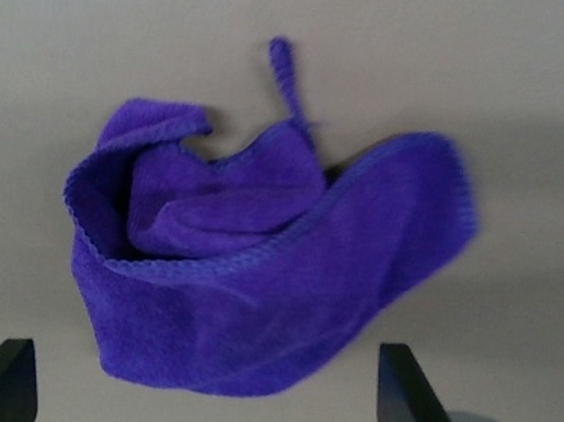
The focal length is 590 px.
Where does the cloth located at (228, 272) lie vertically with respect to the gripper's line of approach, according to the wrist camera in mm? A rough figure will do.
Answer: Should be 10 mm up.
Along the tool's pointing axis, how far past the tip is the cloth in mm? A rough figure will do.
Answer: That'd be 42 mm.
To get my fingers lined up with the cloth, which way and how far do I move sideways in mm? A rough figure will do.
Answer: 3 mm to the right, approximately.
